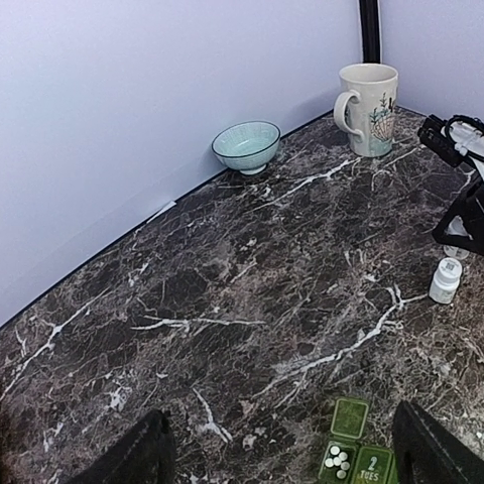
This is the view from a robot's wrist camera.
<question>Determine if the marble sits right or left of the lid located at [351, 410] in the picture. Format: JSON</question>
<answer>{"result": "left"}</answer>
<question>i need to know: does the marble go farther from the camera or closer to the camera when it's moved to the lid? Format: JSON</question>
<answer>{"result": "closer"}</answer>
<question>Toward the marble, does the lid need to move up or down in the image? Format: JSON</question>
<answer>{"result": "up"}</answer>
